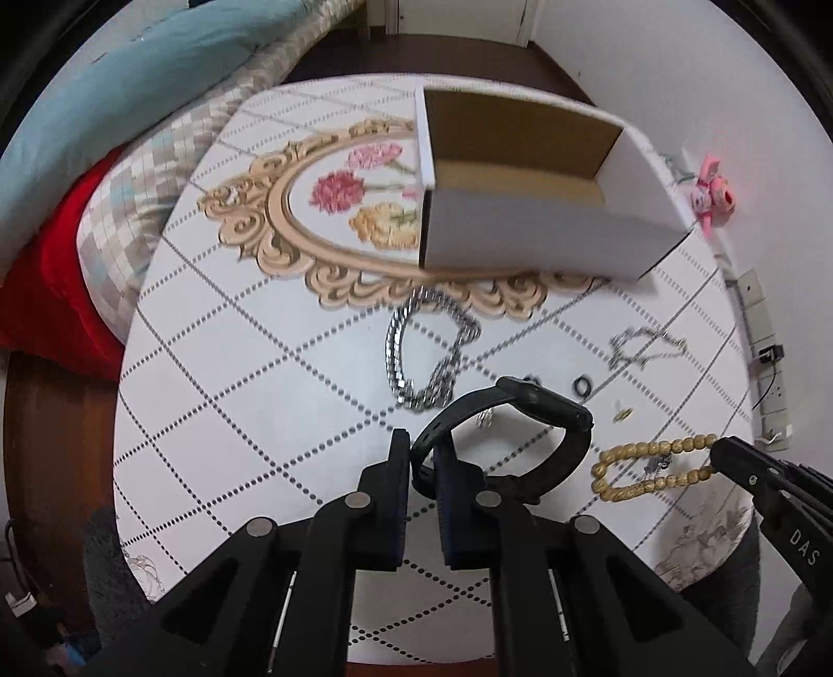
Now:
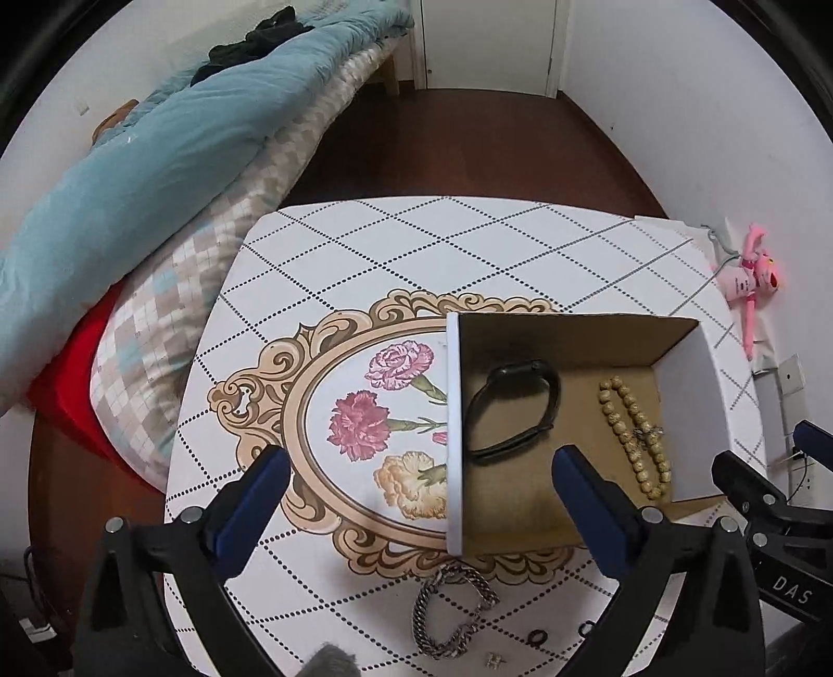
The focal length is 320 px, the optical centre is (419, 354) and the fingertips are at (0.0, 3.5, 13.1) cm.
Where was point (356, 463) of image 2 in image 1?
[333, 216]
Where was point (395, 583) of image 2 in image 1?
[367, 314]
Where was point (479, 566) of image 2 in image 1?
[454, 295]
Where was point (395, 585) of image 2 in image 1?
[367, 317]
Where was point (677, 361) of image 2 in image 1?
[612, 163]
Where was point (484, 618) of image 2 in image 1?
[466, 355]
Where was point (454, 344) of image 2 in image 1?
[422, 111]
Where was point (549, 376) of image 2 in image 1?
[506, 157]
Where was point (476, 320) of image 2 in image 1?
[438, 94]
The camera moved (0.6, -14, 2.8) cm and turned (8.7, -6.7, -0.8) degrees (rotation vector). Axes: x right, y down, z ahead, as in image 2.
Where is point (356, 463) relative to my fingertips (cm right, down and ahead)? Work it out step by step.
In image 1: (333, 216)
Lens distortion: too large to triangulate
Depth by eye ≈ 20.0 cm
Right of the camera ≈ -4.1 cm
Down from the camera ≈ 7.2 cm
From the fingertips = (right, down, depth) - fingertips = (-4.1, 7.2, 20.0) - (0.0, 3.5, 13.1) = (-4.1, 3.7, 6.9) cm
If I closed now, would that point be between the fingertips? no
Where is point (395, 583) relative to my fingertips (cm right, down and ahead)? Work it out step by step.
In image 1: (367, 314)
Lens distortion: too large to triangulate
Depth by eye ≈ 16.4 cm
Right of the camera ≈ -1.5 cm
Down from the camera ≈ 14.5 cm
From the fingertips = (right, down, depth) - fingertips = (-1.5, 14.5, 16.4) - (0.0, 3.5, 13.1) = (-1.5, 11.0, 3.3) cm
If I closed now, would that point be between the fingertips? no
